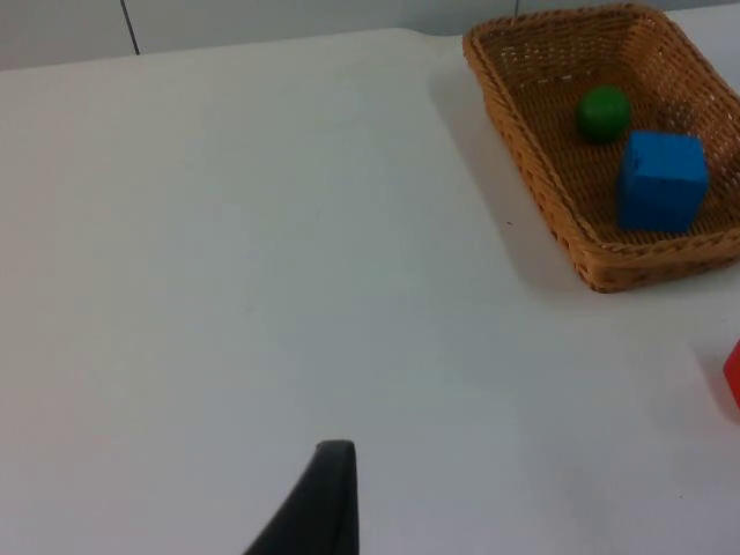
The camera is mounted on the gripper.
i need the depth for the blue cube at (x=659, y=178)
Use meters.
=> 0.489 m
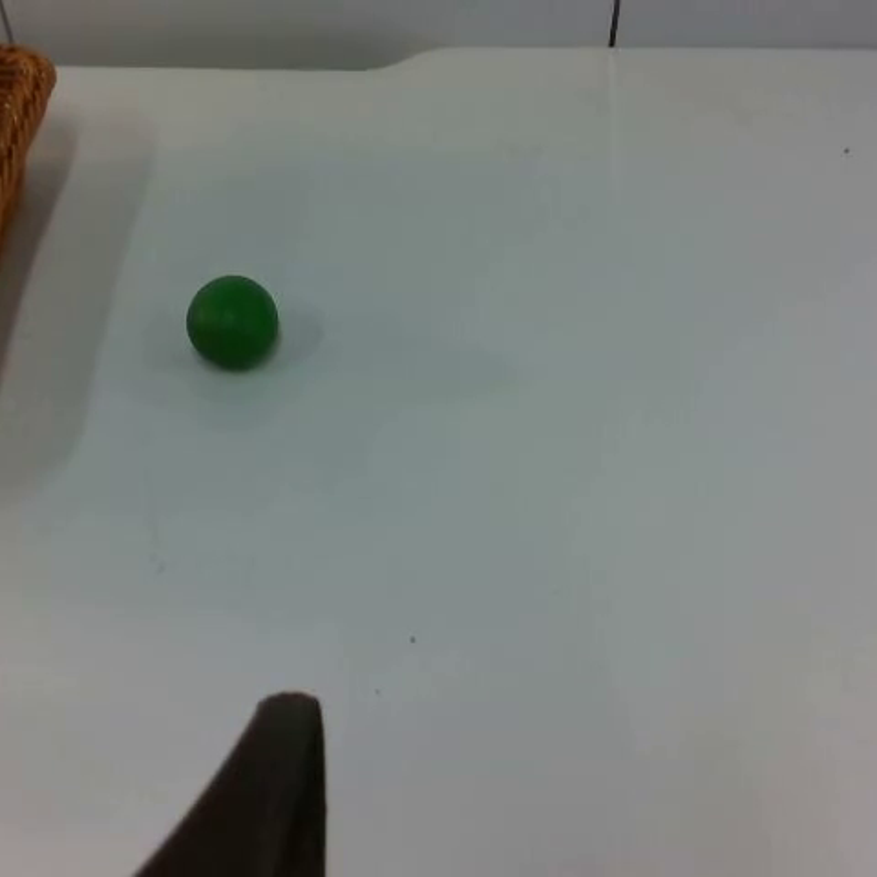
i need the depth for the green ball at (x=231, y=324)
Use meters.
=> 0.526 m
